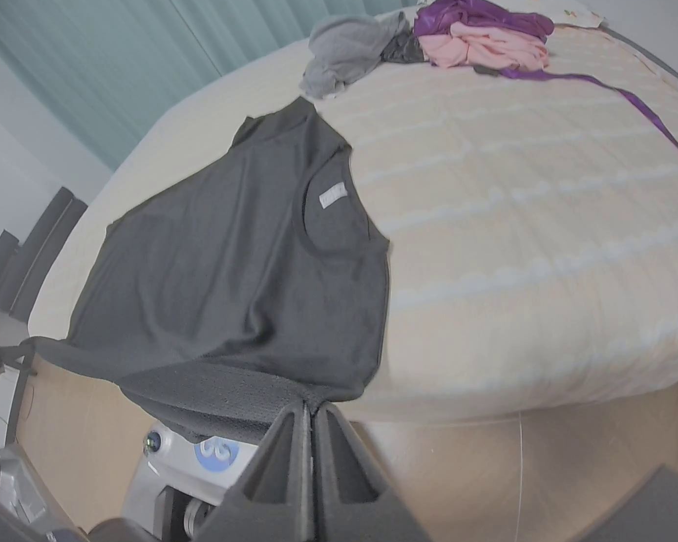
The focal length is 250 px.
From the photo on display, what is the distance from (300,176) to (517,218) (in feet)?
0.803

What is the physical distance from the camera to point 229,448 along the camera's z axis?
313mm

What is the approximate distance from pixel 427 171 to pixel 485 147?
0.078 m

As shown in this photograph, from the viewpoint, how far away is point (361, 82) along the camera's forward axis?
0.429 m

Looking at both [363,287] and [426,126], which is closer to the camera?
[363,287]

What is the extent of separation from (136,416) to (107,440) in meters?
0.228

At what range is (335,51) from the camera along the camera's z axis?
39.3cm

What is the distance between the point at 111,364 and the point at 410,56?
74.3 centimetres

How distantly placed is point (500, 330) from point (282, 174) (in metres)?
0.302

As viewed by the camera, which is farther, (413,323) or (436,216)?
(436,216)

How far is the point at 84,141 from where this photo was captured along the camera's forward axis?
1475 millimetres

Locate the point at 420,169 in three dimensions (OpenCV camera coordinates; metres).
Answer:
(0.090, -0.109, 0.262)

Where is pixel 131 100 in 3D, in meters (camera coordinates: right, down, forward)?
(-1.530, -1.331, 1.306)

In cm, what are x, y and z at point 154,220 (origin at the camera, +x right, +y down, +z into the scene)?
(-34.7, -9.9, 39.9)

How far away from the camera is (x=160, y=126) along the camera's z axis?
96.6cm

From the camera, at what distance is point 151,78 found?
1209 mm

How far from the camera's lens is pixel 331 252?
0.233m

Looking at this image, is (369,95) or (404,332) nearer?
(404,332)

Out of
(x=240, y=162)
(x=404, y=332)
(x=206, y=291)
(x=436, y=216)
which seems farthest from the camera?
(x=240, y=162)

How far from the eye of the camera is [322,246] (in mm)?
244

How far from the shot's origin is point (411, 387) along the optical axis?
0.175 meters

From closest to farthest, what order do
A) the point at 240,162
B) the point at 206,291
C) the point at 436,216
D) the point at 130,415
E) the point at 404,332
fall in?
the point at 404,332 < the point at 436,216 < the point at 206,291 < the point at 240,162 < the point at 130,415

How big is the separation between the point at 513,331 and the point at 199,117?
3.232 feet
